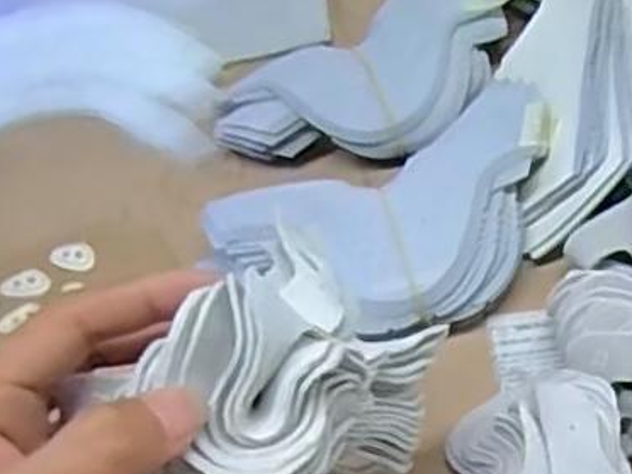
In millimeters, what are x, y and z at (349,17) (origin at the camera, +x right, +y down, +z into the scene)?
(22, -135, 612)

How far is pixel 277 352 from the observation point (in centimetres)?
26.3

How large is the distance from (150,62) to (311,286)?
30.7cm

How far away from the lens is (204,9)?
633 millimetres

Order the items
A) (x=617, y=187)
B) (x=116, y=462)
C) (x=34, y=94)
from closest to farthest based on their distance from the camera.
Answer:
1. (x=116, y=462)
2. (x=617, y=187)
3. (x=34, y=94)

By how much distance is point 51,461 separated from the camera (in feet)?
0.758

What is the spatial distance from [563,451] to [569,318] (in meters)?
0.071

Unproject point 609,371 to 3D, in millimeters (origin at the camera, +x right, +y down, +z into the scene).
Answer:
(123, 56, 399)

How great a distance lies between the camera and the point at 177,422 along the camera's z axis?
24.8 centimetres

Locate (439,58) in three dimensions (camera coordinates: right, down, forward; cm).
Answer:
(6.7, -9.6, 53.0)

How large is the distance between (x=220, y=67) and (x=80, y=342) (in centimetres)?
34.8

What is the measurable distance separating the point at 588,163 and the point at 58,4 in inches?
14.39

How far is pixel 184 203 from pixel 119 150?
5.3 centimetres

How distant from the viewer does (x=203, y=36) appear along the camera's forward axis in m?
0.614

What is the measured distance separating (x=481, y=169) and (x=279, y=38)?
193 millimetres

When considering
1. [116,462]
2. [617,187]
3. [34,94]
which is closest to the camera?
[116,462]

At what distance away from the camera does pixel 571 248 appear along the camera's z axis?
453mm

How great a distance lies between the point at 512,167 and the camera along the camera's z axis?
0.468 metres

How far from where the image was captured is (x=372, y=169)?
1.766ft

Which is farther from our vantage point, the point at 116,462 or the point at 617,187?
the point at 617,187

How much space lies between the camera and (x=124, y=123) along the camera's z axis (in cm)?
58.2

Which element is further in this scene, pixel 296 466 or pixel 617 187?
pixel 617 187
